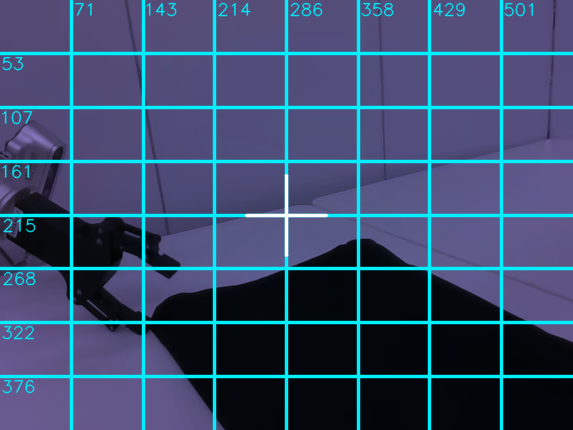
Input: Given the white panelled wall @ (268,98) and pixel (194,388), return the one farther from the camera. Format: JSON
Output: {"answer": "white panelled wall @ (268,98)"}
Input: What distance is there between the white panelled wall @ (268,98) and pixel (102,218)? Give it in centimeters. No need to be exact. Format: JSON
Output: {"answer_cm": 31}
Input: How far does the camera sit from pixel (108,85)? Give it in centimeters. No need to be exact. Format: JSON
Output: {"answer_cm": 75}
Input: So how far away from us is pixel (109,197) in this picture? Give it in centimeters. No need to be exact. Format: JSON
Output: {"answer_cm": 78}
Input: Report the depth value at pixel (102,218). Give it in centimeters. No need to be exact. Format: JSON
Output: {"answer_cm": 78}
